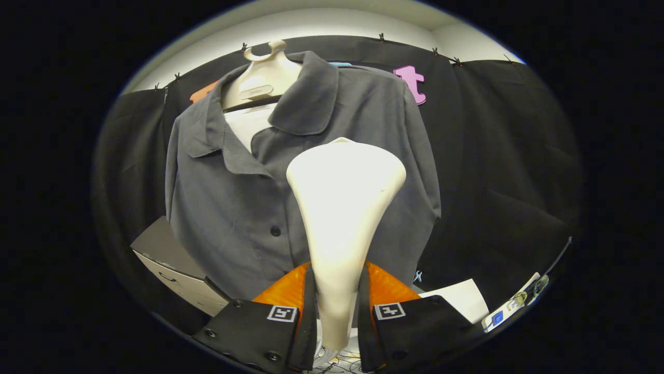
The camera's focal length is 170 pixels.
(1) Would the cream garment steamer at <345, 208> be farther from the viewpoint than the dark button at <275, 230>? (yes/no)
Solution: No.
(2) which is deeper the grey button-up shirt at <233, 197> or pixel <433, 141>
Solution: Pixel <433, 141> is more distant.
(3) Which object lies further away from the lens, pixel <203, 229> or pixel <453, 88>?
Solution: Pixel <453, 88>.
